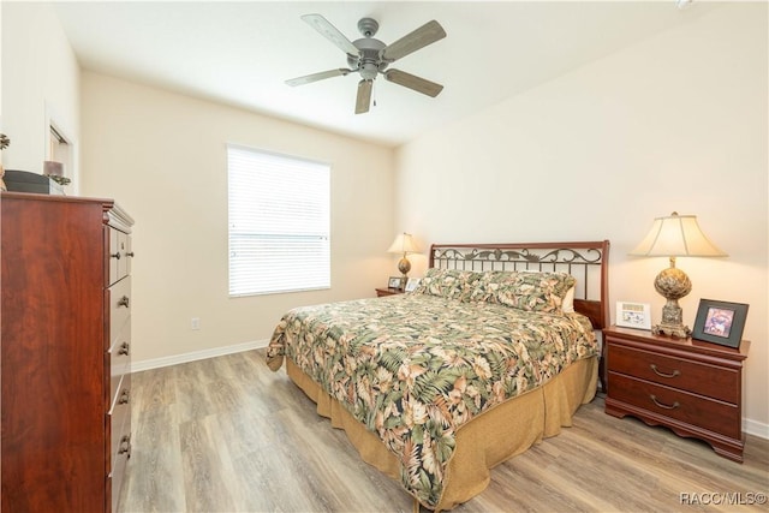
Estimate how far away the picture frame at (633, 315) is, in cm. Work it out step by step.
Edges: (615, 315), (651, 315)
Real span ~ 26.0 cm
Span in pixels = 651 - 615 = 36 px
Focal length ~ 320 px
Distance = focal length * real span / span in pixels = 320 * 26.0 / 36 = 231.1 cm
